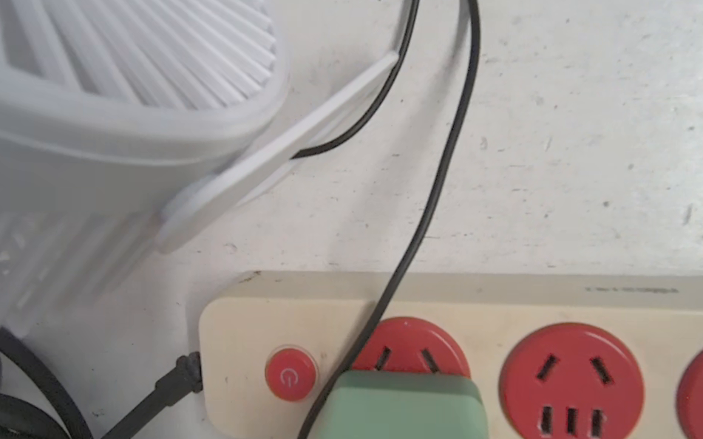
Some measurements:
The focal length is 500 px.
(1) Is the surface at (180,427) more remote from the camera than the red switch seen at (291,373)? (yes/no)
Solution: Yes
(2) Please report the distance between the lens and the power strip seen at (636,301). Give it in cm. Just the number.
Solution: 13.8
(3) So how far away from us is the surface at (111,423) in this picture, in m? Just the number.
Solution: 0.201
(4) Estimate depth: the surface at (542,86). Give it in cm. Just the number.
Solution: 15.7
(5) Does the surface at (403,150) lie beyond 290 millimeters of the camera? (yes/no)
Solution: No
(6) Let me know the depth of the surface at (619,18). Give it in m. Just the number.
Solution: 0.152
